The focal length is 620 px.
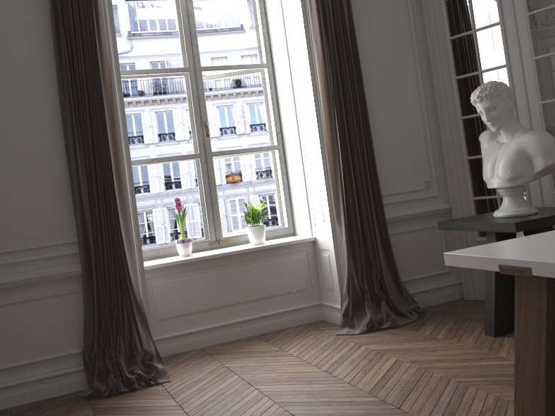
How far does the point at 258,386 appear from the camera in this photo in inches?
149

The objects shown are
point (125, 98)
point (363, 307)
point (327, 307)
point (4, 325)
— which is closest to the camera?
point (4, 325)

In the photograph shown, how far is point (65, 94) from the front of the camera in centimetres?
408

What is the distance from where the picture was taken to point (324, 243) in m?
5.07

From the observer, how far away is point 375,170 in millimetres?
4919

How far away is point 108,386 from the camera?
4.02 metres

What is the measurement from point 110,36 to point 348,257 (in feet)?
7.78

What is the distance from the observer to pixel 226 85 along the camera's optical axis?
8.22 m

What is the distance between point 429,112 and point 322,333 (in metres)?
2.07

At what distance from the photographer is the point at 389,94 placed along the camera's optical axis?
515cm

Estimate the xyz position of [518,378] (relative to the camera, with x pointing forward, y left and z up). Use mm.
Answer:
(2724, -1029, -723)

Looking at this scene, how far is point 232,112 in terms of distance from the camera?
825cm

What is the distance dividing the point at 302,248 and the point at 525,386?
2.68 metres

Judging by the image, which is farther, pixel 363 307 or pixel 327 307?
pixel 327 307

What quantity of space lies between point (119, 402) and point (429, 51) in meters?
3.61

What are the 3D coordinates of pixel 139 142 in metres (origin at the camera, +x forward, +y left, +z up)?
(7.88, 1.76, 0.83)

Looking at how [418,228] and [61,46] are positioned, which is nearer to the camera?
[61,46]

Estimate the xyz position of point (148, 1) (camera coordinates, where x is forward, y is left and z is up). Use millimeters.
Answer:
(7929, 1677, 2688)

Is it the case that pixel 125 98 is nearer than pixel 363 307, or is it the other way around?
pixel 363 307

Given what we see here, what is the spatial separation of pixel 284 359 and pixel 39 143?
85.4 inches

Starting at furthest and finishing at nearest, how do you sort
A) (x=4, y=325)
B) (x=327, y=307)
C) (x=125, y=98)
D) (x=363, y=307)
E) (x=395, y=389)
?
(x=125, y=98)
(x=327, y=307)
(x=363, y=307)
(x=4, y=325)
(x=395, y=389)

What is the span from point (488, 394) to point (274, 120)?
305 centimetres

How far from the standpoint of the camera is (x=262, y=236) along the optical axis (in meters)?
5.13
